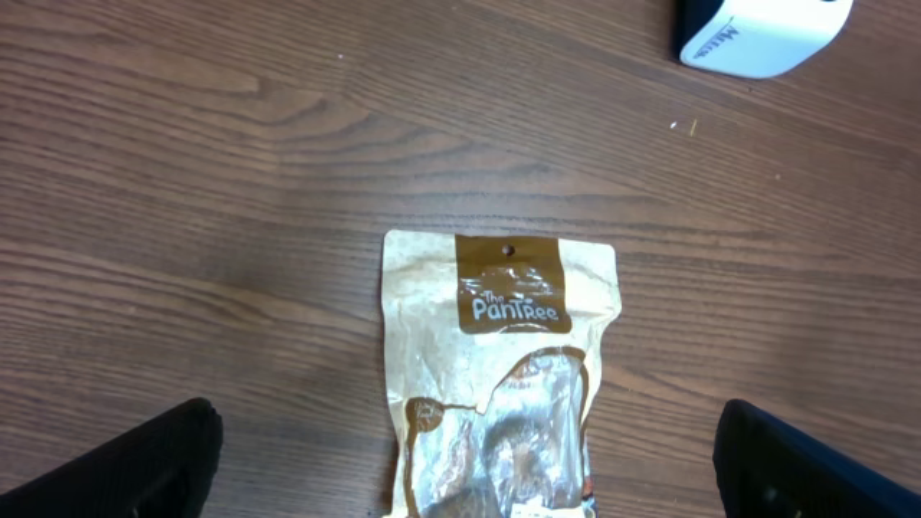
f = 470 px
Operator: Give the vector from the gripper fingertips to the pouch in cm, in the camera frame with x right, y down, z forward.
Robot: (2.0, 2.4, 17.7)
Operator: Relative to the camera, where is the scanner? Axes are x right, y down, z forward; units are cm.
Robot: (19.3, -14.6, 29.8)
